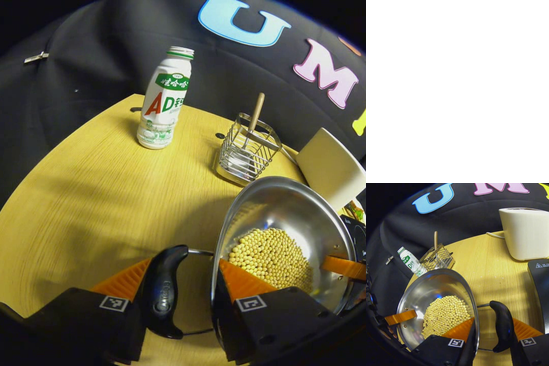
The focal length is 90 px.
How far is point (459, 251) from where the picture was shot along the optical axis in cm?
41.6

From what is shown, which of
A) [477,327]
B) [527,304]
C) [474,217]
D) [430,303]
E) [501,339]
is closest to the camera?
[501,339]

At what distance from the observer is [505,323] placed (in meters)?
0.08

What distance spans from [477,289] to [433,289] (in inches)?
5.08

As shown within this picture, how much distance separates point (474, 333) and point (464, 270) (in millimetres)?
231

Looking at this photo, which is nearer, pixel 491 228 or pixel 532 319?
pixel 532 319

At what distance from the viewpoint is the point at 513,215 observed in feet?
0.37

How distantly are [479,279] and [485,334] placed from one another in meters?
0.16

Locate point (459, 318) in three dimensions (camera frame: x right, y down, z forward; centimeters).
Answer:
(-0.3, 11.1, 18.0)

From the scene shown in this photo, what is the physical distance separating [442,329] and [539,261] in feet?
0.93

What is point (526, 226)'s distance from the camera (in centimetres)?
11.3

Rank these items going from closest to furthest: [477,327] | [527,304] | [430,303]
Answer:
[477,327] → [527,304] → [430,303]

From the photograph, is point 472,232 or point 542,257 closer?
point 542,257

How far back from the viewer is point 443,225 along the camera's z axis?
1.775ft

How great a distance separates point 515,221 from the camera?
0.397 ft

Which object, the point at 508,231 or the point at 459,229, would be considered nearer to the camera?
the point at 508,231

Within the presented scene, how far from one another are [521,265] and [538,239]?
0.10 metres

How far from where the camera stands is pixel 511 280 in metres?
0.18

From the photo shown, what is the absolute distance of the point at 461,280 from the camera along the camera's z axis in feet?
0.51

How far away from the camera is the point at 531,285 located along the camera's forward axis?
140 millimetres

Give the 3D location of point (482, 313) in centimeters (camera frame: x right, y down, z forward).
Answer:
(4.8, 9.3, 16.7)

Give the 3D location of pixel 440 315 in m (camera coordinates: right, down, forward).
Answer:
(-0.053, 0.117, 0.210)

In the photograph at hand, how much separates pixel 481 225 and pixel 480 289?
1.697 feet
